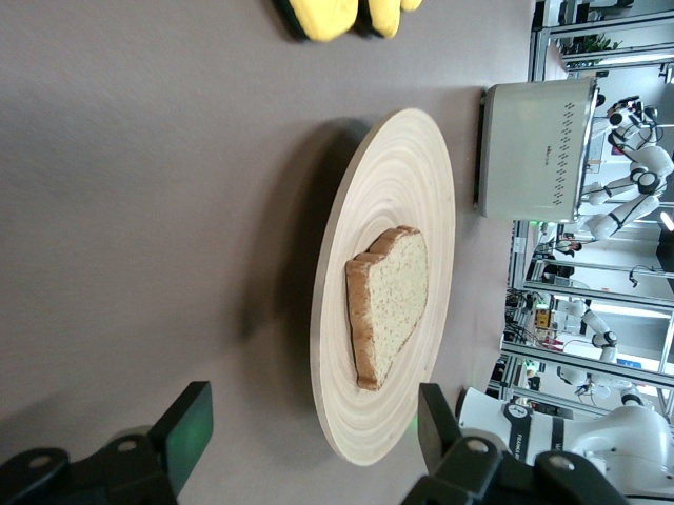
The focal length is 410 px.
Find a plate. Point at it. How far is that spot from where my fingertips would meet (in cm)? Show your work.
Where the fingertips would meet: pixel (314, 411), depth ≈ 16.4 cm
Plate: pixel (396, 183), depth ≈ 35.7 cm
Forward = object depth − fingertip depth = 35.7 − 16.4 = 19.3 cm
Right of the fingertips ≈ 5.9 cm
Down from the fingertips ≈ -12.6 cm
Straight-line distance = √(forward² + right² + down²) = √(19.3² + 5.9² + (-12.6)²) = 23.8 cm
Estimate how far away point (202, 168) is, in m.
0.206
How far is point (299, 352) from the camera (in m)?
0.305
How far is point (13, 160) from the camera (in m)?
0.135
